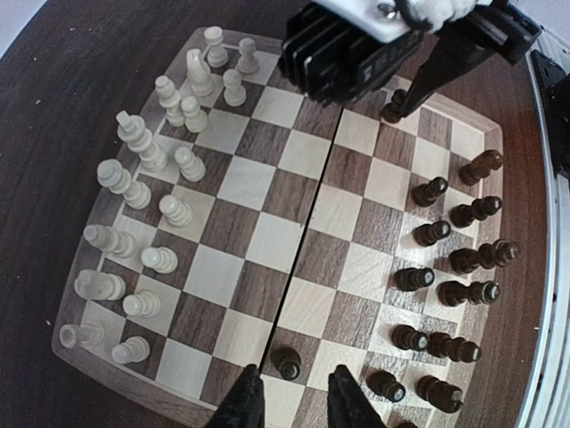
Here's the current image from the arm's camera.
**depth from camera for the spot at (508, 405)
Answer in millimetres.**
183 mm

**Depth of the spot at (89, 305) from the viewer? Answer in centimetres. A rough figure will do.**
16 cm

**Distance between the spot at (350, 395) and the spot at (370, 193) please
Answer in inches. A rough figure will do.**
6 in

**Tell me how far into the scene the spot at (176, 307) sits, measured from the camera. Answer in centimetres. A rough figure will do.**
17 cm

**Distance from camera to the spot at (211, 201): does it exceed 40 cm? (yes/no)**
no

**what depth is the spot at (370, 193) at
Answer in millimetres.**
190 mm

